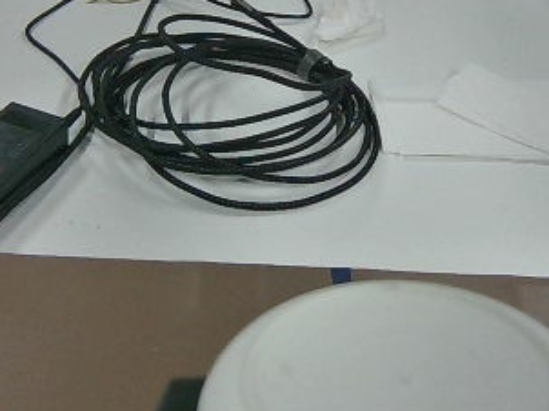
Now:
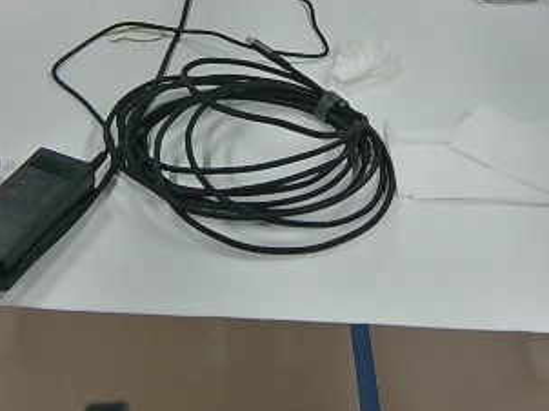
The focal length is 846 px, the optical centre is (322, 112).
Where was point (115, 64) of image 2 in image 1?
[91, 24]
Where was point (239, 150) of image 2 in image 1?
[219, 106]
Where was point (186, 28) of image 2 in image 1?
out of view
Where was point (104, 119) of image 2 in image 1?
[78, 76]
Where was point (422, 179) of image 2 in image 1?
[408, 136]
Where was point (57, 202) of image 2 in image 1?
[27, 156]
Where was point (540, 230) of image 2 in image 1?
[529, 185]
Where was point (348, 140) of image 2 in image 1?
[331, 96]
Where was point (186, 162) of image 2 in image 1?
[163, 119]
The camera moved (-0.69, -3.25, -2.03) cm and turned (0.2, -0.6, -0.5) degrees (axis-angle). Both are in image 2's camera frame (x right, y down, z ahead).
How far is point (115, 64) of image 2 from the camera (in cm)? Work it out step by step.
In image 1: (91, 24)
Lens distortion: small
With the camera's turn undone = (91, 24) rotated by (-0.2, 0.6, 0.5) degrees = (101, 25)
Shift in y = 25 - 64 = -39 px
Pixels from centre = 25 - 112 = -87 px
Depth = (focal length · move down - pixels from centre · move ahead) / shift = (846 · (-3.25) - (-87) · (-2.03)) / (-39) = (-2749.5 - 176.61) / (-39) = -2926.11 / (-39) = 75.0 cm
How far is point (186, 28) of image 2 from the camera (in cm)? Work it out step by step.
In image 1: out of view, so can't triangulate
Depth ≈ 83.0 cm
